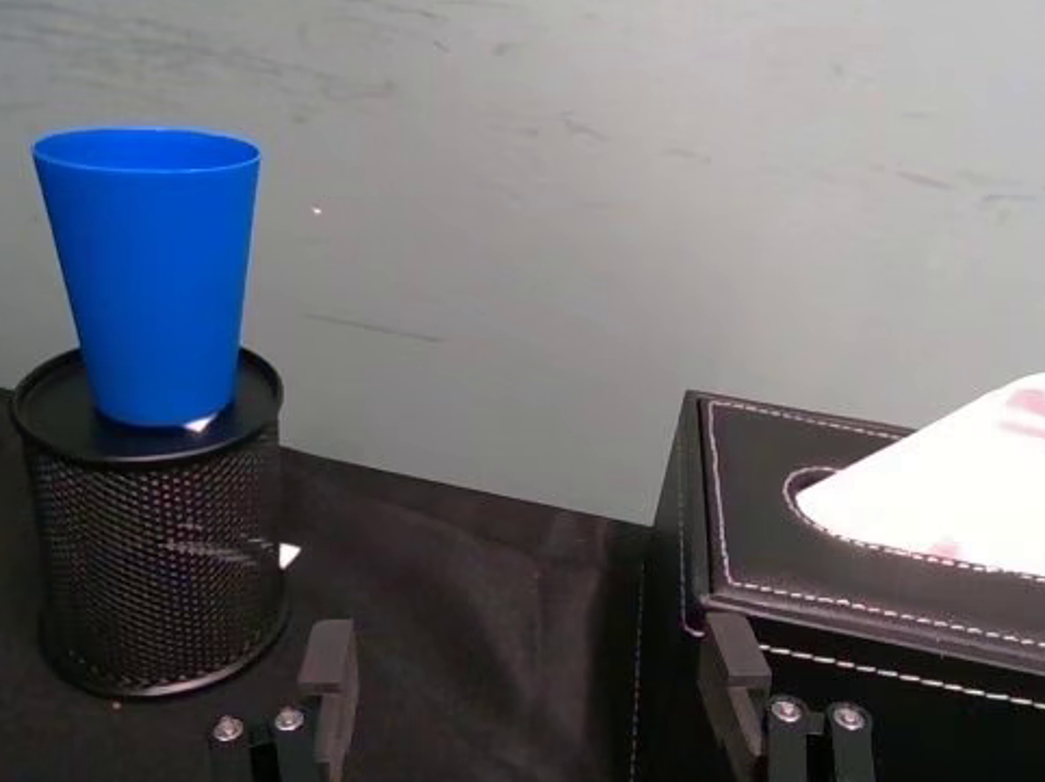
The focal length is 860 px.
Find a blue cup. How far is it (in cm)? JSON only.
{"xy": [148, 206], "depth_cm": 22.5}
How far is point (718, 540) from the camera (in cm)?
24.3
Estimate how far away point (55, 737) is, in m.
0.268
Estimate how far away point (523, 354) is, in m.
0.675
